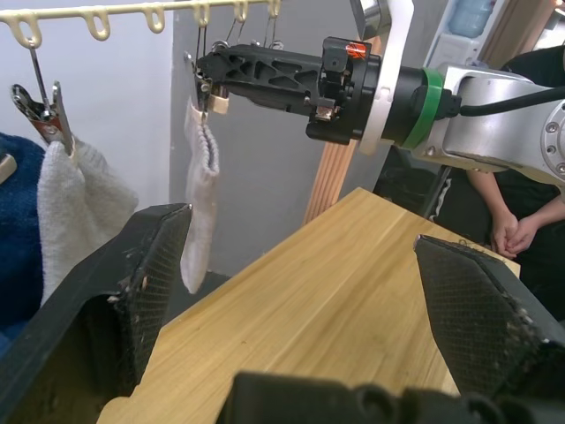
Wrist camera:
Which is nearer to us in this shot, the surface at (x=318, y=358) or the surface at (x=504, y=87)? the surface at (x=504, y=87)
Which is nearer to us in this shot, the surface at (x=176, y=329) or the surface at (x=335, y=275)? the surface at (x=176, y=329)
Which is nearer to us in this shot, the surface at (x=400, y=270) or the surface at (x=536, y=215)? the surface at (x=400, y=270)
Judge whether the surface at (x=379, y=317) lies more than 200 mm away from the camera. yes
